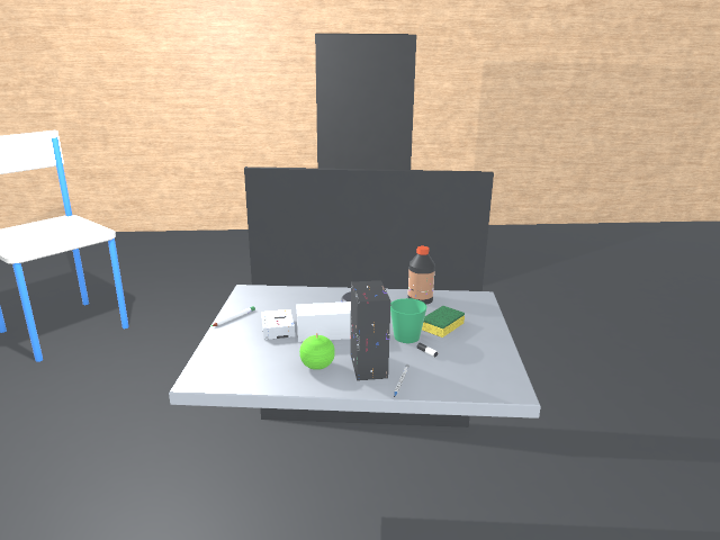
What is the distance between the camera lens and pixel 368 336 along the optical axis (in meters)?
1.09

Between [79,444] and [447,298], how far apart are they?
1301 millimetres

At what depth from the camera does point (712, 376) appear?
7.431 feet

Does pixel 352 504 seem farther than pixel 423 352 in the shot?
Yes

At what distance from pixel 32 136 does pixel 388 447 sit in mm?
1998

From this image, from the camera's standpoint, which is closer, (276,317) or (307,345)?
(307,345)

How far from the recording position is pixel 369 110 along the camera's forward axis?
243.6cm

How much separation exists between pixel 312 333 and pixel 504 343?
43.1 cm

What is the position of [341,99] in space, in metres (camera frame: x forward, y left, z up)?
(2.424, 0.080, 0.731)

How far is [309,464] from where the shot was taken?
1.77 meters

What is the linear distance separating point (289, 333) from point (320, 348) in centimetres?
17.3

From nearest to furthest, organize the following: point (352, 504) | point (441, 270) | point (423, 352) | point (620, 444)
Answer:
1. point (423, 352)
2. point (352, 504)
3. point (441, 270)
4. point (620, 444)

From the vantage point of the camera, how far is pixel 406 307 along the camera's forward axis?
4.265 ft

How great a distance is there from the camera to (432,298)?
4.800 feet

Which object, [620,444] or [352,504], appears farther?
[620,444]

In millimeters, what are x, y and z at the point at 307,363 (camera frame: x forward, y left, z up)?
(1134, 105, -188)

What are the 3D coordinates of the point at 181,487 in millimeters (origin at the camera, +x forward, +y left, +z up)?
(1676, 529, -645)

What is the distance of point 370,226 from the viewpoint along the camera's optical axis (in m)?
1.70

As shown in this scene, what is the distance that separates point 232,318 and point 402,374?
0.46 meters

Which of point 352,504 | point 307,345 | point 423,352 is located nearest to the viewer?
point 307,345

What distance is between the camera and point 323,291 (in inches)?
59.74

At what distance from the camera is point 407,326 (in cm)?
123.9

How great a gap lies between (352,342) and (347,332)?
11.1cm
